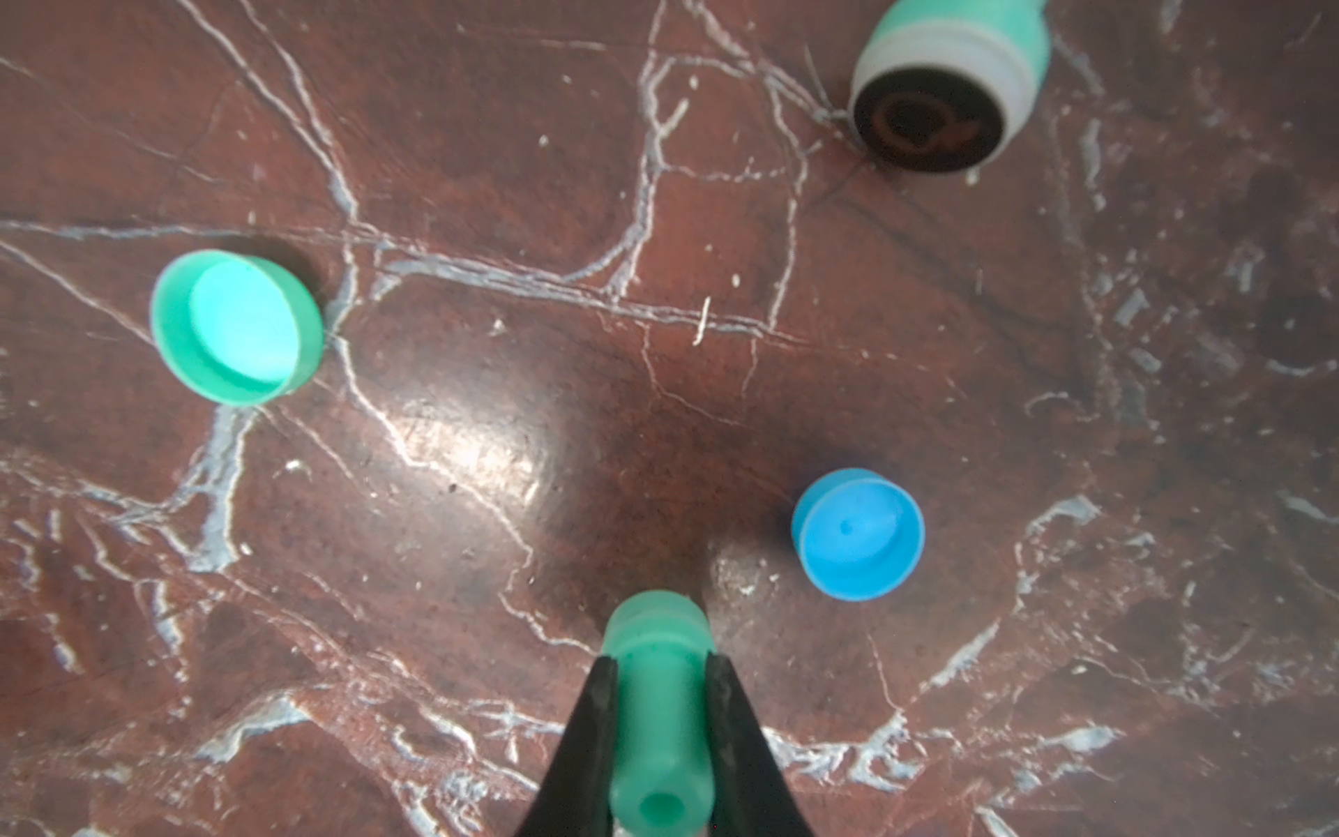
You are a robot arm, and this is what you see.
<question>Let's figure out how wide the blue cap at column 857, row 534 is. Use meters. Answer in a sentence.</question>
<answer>The width of the blue cap at column 857, row 534 is 0.028 m.</answer>
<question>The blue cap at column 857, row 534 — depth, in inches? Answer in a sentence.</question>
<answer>The blue cap at column 857, row 534 appears at a camera distance of 4.2 in.</answer>
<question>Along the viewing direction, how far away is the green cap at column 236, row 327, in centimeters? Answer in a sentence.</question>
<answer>Seen from the camera, the green cap at column 236, row 327 lies at a depth of 9.2 cm.</answer>
